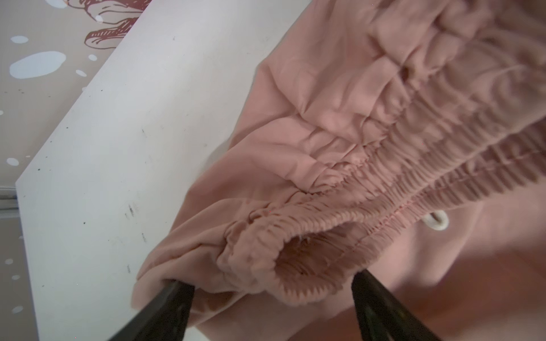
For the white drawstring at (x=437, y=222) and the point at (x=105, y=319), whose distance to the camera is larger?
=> the point at (x=105, y=319)
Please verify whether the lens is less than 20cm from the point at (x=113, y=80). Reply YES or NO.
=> NO
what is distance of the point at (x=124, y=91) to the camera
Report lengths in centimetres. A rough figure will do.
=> 26cm
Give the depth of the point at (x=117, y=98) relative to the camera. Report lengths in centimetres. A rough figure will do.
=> 27cm
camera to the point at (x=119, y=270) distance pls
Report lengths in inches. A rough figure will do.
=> 9in
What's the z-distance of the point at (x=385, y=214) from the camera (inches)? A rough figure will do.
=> 4in
